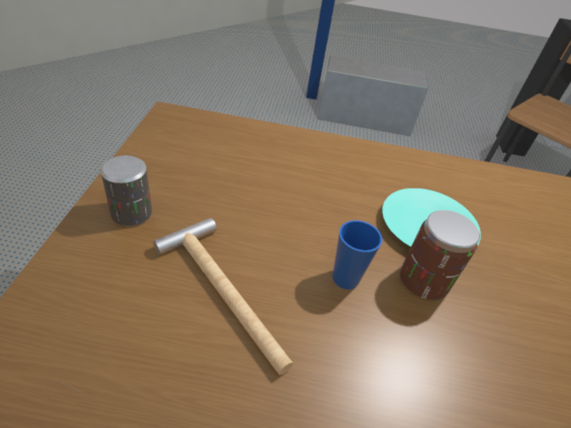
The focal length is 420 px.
**What is the distance between the camera and pixel <337, 284>?**
71.8cm

**How far does pixel <224, 356> lie from the point of view of this shot?**
60.4cm

**Work out how far the hammer at <225, 289> is from the jar at <439, 254>.**
33.4cm

**For this image, determine the depth of the jar at <439, 254>.**
64.6cm

**closer one? pixel <455, 204> / the hammer at <225, 289>**
the hammer at <225, 289>

**Say the depth of pixel <346, 234>.**
69.4cm

